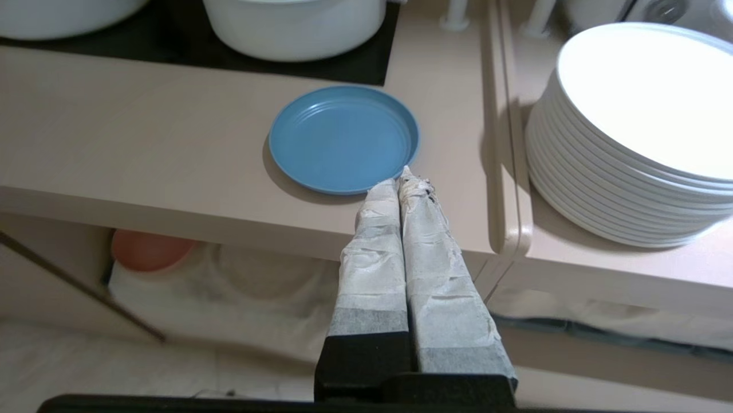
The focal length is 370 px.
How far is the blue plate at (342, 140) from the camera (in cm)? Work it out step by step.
True span ≈ 19.1 cm
Opposite edges: (269, 140), (418, 140)
Span in pixels = 418 − 269 = 149 px
Depth = focal length × true span / span in pixels = 370 × 19.1 / 149 = 47.4 cm
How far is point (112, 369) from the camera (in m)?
1.130
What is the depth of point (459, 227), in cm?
42.3
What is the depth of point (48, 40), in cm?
61.8
